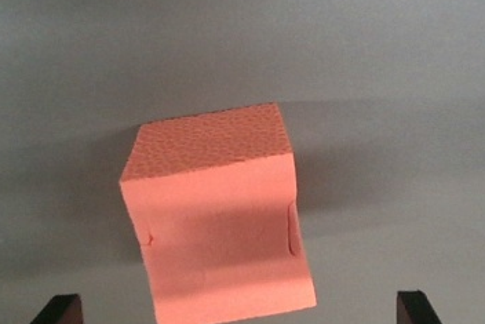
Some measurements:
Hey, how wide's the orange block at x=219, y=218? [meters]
0.057 meters wide.
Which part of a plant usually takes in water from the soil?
The roots
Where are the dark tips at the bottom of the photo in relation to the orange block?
On either side of it
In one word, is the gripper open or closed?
Open
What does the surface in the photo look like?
It is a plain, smooth grey surface.
